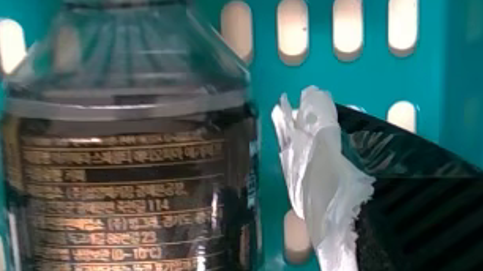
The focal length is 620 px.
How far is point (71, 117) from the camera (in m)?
0.137
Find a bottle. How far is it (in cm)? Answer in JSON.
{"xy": [127, 123], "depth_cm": 13.5}
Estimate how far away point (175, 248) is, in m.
0.142
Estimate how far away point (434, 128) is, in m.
0.208
